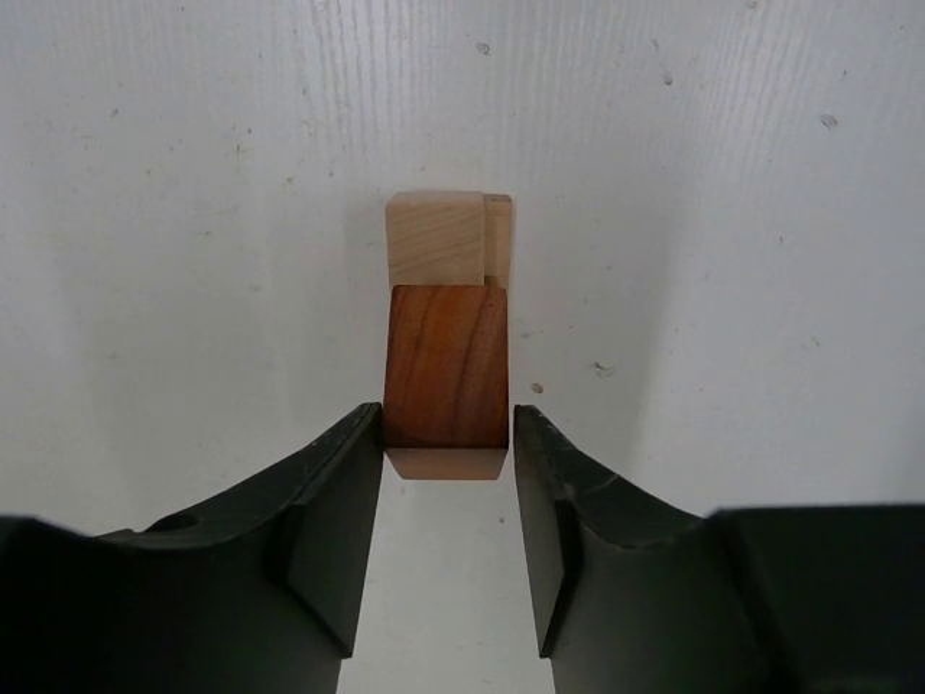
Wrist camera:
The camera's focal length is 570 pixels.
### What is the distance that the fingertips are from the reddish-brown wedge block @ <444, 418>, in centimetres? Just the number.
1

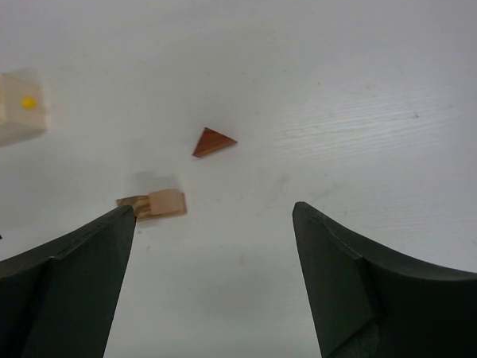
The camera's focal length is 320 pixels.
### What is the distance that the fingertips are from the reddish-brown triangle, in centimetres? Just the number.
26

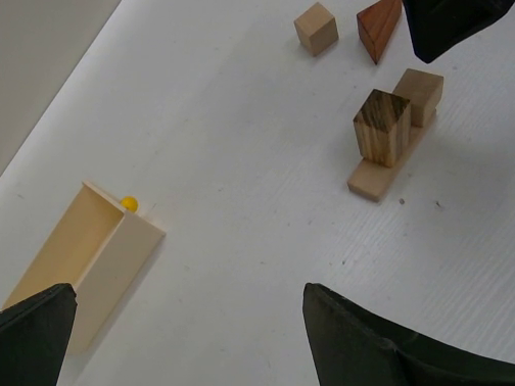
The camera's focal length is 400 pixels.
### What is the distance that the fingertips are from the cube @ <317, 33>, in centimetres? Just the number.
35

